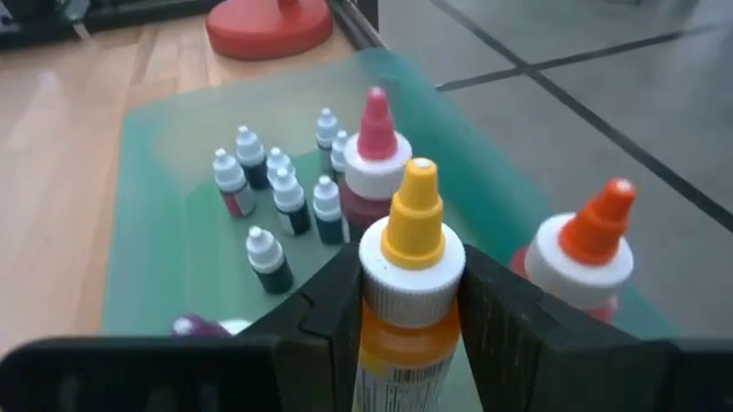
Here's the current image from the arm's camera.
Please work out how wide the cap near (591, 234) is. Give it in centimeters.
About 1.3 cm
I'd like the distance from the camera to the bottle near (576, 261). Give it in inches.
About 4.2 in
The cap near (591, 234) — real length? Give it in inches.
About 0.9 in
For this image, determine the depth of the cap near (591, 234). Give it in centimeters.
About 10.3 cm
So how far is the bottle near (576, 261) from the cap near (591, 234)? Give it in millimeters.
About 9 mm
